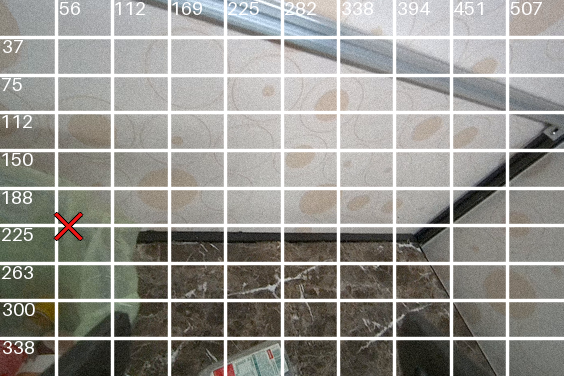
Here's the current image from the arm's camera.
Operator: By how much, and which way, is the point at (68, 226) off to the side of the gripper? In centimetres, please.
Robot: 15 centimeters left
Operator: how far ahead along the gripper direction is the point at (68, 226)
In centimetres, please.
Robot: about 11 centimeters
